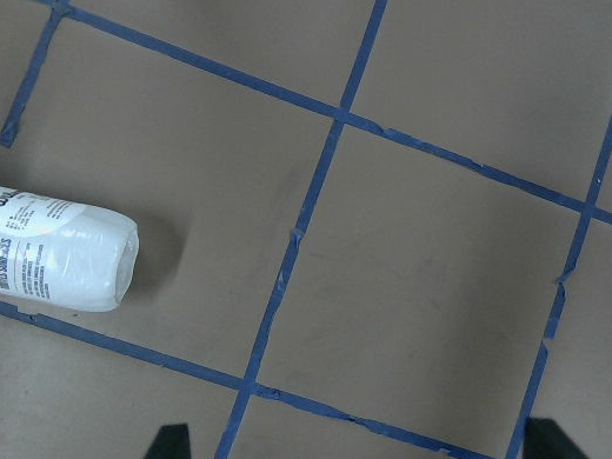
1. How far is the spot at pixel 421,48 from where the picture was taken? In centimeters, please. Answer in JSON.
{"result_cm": 47.3}
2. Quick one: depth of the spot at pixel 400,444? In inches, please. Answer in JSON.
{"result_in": 18.1}
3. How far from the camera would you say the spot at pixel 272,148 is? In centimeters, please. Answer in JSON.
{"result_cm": 45.7}
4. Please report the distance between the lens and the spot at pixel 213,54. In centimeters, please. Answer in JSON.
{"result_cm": 45.5}
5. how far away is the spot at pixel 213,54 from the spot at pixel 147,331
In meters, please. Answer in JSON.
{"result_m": 0.234}
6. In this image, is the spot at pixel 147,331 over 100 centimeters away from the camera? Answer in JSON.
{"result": false}
